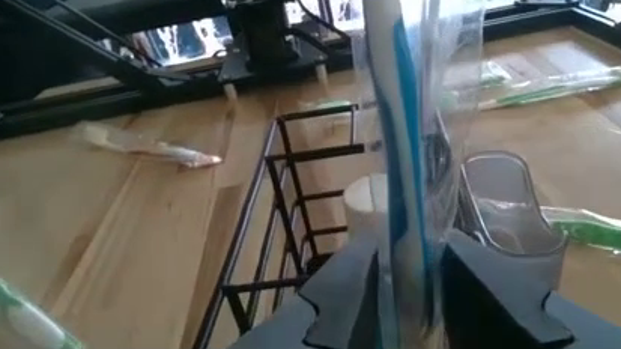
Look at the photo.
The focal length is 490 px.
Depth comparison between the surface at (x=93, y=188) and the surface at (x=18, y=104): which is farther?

surface at (x=18, y=104)

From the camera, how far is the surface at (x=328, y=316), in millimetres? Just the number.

67

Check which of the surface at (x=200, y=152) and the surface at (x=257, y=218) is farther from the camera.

surface at (x=200, y=152)

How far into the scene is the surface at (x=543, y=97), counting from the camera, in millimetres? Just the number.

405

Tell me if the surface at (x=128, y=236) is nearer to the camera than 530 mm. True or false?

true

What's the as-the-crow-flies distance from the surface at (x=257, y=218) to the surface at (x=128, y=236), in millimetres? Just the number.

95

